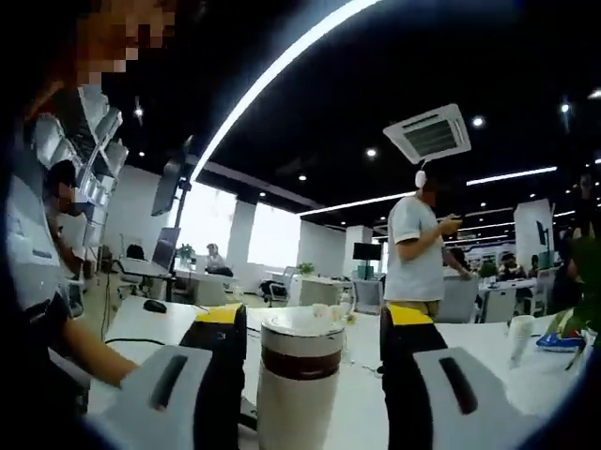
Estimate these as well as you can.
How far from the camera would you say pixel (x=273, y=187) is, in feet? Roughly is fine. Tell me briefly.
Pixel (x=273, y=187) sits about 15 feet away.
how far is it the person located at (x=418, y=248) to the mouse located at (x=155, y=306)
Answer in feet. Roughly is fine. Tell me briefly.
Somewhere around 4 feet.
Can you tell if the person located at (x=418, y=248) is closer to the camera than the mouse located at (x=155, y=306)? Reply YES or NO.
NO.
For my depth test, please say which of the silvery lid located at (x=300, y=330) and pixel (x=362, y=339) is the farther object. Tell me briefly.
That's pixel (x=362, y=339).
